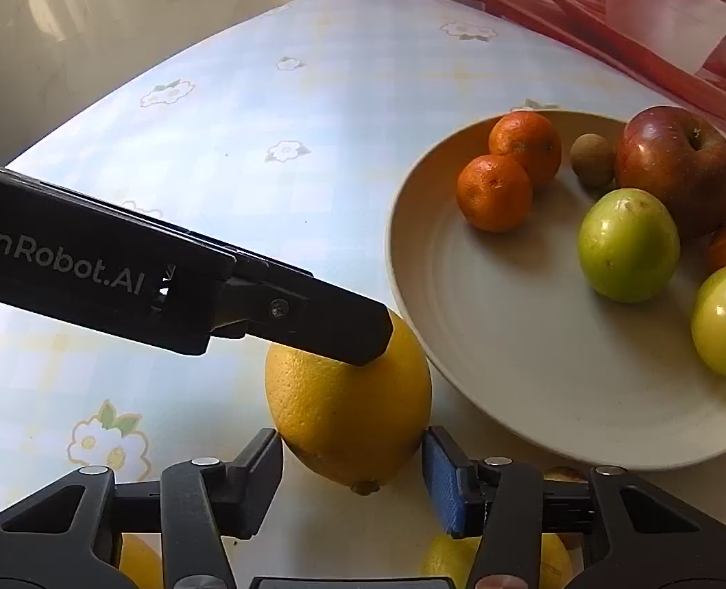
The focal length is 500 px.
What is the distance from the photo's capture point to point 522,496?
80 mm

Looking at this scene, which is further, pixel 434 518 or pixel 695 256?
pixel 695 256

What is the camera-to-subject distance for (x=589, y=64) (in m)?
0.345

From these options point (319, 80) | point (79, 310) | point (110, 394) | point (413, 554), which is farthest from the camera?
point (319, 80)

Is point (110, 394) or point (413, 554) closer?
point (413, 554)

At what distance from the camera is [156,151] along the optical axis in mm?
316

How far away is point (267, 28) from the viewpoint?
1.364ft

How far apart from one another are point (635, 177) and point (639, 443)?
119 millimetres

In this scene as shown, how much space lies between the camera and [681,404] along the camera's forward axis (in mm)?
174

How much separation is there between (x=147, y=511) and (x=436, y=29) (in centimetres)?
41.1

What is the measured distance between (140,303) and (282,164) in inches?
8.78

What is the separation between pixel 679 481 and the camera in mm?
162

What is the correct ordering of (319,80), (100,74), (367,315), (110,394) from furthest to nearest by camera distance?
1. (100,74)
2. (319,80)
3. (110,394)
4. (367,315)

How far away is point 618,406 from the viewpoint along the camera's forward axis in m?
0.178

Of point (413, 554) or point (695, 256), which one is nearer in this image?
point (413, 554)

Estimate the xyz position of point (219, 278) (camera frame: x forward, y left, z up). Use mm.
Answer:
(88, 25, 3)

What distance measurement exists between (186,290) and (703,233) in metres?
0.223

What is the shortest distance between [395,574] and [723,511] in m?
0.132

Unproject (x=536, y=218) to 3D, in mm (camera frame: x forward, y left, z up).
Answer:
(239, -85, 38)

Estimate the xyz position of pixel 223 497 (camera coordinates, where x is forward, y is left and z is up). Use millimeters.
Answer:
(93, 27, -40)

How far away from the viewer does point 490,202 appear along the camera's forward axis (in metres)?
0.216

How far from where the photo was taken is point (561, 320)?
8.07 inches

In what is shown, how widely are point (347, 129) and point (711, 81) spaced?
1.119ft
